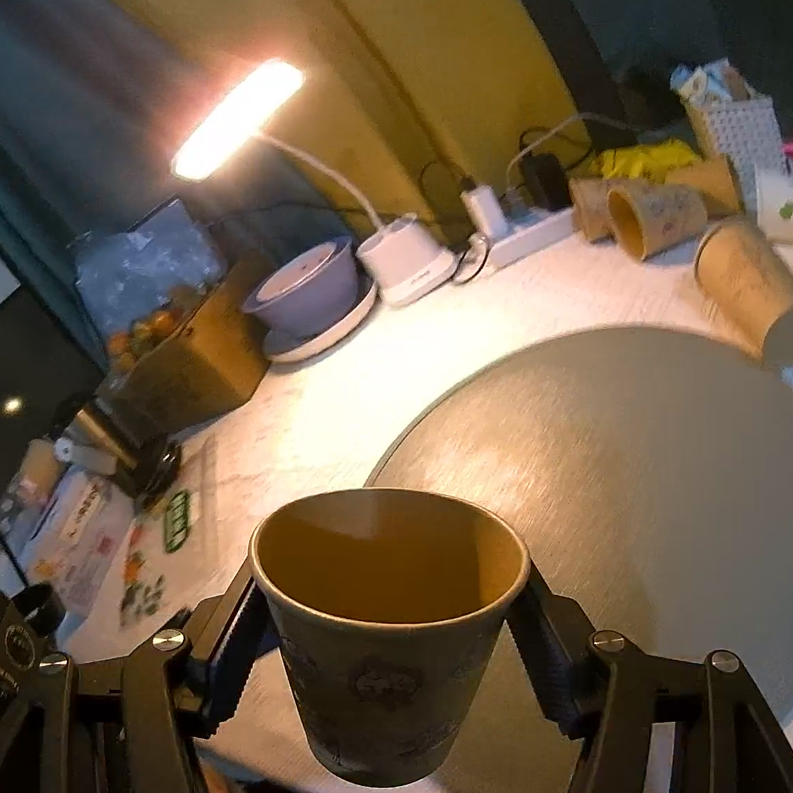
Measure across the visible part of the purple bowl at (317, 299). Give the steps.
True size ≈ 13.5 cm
Opposite edges: (265, 324), (356, 264)
Apparent size = √((356 - 265)² + (324 - 264)²) = 109 px
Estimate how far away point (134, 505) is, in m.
0.499
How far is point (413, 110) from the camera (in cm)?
38.6
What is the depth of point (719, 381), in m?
0.199
